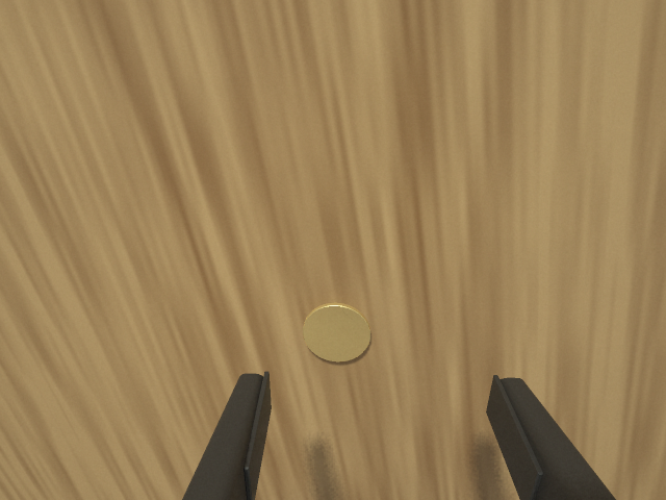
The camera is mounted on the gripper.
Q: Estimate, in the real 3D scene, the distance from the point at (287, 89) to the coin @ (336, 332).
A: 8.2 cm.
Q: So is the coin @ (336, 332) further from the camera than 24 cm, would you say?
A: No.
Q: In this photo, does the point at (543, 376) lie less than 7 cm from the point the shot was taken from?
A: No.
